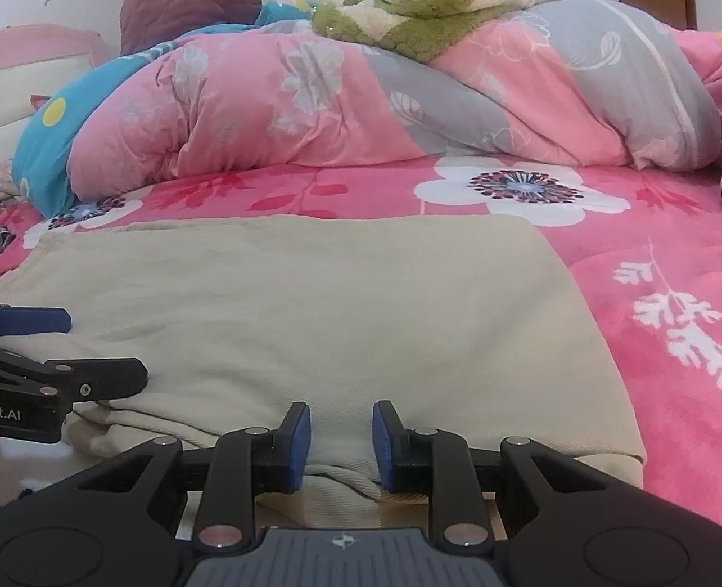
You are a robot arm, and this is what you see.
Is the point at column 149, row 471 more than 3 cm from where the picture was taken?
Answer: Yep
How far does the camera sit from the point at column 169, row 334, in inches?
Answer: 8.1 in
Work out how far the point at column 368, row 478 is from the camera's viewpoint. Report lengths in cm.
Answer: 12.6 cm
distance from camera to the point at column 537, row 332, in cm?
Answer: 18.1 cm
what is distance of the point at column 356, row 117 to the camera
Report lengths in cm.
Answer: 52.6 cm
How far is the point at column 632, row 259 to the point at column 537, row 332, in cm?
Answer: 16.7 cm
